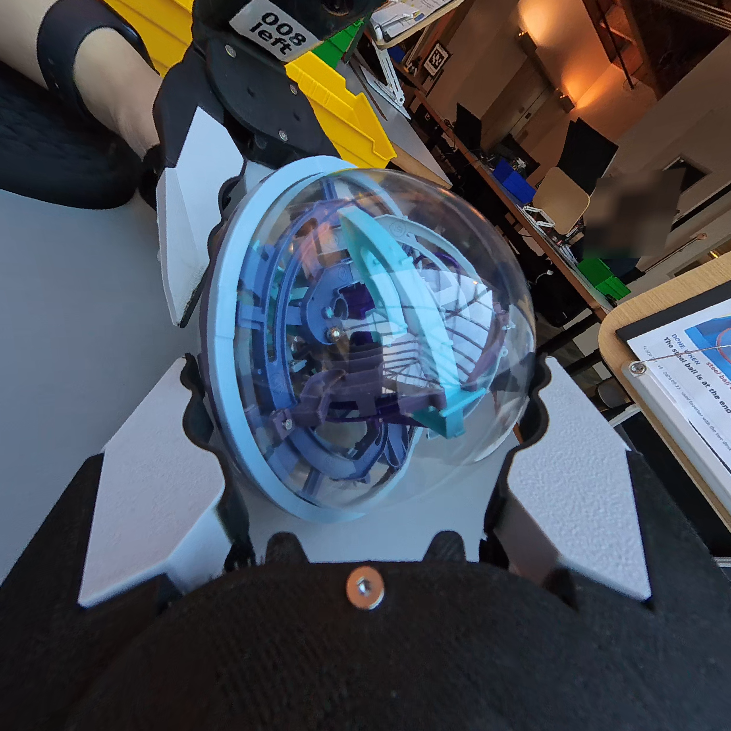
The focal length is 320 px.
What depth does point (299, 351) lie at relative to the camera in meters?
0.10

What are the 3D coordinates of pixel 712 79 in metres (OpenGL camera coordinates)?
(3.793, 3.137, -3.424)

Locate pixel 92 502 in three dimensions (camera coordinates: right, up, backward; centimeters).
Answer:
(-5.7, -2.9, -6.8)

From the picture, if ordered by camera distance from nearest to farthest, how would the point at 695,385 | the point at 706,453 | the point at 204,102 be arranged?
the point at 204,102
the point at 706,453
the point at 695,385

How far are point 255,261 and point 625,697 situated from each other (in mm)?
121

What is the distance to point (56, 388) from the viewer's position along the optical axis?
16.0 centimetres

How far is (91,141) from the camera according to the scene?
23.8cm

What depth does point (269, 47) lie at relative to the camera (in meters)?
0.17

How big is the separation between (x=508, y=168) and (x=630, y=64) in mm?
5383

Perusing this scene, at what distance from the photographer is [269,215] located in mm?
109

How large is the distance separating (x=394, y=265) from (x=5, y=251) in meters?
0.23

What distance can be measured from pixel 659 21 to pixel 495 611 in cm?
774.5

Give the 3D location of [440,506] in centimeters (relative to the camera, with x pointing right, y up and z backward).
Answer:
(6.0, -11.3, -25.7)

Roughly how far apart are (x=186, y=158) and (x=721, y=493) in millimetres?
419

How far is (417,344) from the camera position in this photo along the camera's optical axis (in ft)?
0.33

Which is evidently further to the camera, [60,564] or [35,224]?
[35,224]

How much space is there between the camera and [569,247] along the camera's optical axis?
199.6 cm

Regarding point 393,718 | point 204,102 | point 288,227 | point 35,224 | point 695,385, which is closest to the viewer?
point 393,718

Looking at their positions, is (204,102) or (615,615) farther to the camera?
(204,102)

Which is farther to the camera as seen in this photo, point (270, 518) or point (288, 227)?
point (270, 518)

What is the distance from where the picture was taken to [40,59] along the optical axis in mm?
201

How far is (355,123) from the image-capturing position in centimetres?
49.5

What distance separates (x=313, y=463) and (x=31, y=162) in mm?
265
